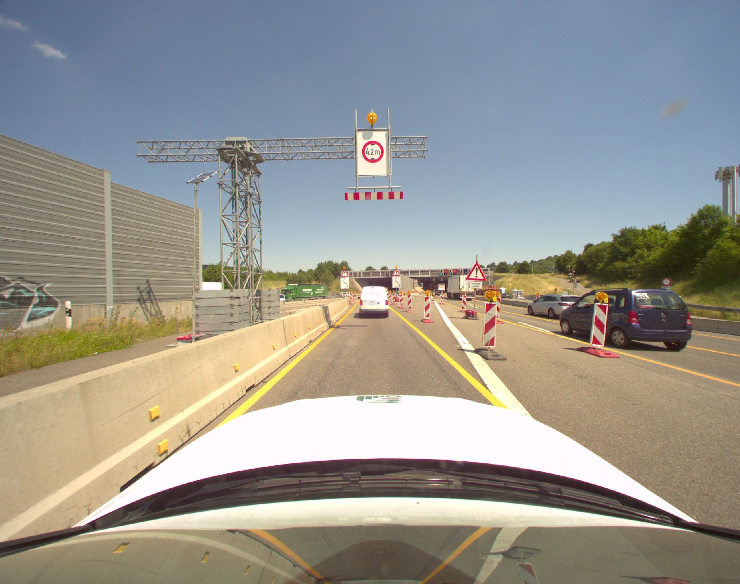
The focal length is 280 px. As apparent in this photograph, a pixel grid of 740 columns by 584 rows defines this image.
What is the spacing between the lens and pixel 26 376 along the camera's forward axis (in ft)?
17.1

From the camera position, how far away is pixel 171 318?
1260 centimetres

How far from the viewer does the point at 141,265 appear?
1164 cm

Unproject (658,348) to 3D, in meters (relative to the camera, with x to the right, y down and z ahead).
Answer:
(7.73, 1.58, 7.56)

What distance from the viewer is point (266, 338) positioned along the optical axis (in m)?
5.20

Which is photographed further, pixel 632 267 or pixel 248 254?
pixel 632 267

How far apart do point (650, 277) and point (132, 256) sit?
67.1 meters

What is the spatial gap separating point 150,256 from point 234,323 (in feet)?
24.4

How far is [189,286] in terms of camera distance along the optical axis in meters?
13.8

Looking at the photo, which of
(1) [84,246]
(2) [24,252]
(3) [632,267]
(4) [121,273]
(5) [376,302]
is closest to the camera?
(2) [24,252]

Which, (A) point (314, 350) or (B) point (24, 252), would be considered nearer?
(A) point (314, 350)

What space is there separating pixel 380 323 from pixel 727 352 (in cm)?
1077

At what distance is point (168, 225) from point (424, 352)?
1307 cm

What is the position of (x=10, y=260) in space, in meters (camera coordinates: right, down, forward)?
(-10.72, -0.87, 8.14)

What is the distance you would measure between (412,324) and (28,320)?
42.7 ft

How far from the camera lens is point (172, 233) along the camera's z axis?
12.9m

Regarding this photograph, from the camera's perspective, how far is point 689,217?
4020 centimetres

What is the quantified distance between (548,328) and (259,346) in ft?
37.1

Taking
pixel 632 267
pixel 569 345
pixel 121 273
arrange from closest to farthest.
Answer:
pixel 569 345 → pixel 121 273 → pixel 632 267

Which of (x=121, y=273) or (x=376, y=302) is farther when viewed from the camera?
(x=376, y=302)

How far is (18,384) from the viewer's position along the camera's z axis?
15.5ft

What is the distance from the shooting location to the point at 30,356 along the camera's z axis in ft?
19.6

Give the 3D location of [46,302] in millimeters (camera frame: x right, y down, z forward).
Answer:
(-10527, 375, 8874)
